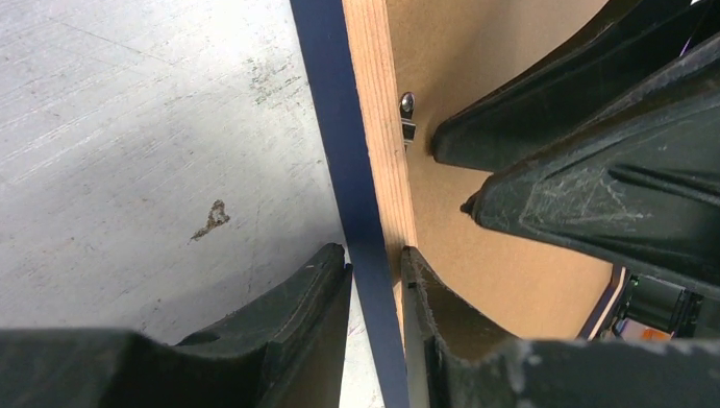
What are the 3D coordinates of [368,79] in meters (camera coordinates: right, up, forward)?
(0.002, 0.032, 0.116)

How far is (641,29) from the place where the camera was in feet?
0.47

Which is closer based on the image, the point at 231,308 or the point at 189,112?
the point at 189,112

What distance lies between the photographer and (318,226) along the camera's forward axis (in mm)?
144

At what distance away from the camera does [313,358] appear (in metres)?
0.09

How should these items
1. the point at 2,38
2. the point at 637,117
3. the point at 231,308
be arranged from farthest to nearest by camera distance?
the point at 231,308 > the point at 637,117 > the point at 2,38

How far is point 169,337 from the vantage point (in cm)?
11.7

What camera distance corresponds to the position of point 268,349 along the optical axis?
0.217ft

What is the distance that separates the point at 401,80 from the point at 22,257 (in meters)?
0.11

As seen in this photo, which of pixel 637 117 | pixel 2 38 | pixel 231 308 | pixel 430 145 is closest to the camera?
pixel 2 38

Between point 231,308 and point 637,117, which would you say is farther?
point 231,308

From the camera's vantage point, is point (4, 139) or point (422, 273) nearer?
point (4, 139)

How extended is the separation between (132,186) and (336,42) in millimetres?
57

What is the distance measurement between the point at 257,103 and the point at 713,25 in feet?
0.48

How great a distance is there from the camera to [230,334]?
76 mm

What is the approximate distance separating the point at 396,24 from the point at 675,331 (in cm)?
57.3

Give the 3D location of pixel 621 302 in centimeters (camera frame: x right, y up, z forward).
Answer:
(33.6, -12.6, 55.5)

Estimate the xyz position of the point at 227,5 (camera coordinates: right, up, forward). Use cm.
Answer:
(-3.0, 4.5, 10.4)

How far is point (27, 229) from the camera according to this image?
0.290 feet

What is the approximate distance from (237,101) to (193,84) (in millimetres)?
12

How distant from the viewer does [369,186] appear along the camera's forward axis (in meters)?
0.13

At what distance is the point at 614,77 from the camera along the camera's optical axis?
14.9cm

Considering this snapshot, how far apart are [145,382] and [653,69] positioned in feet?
0.57
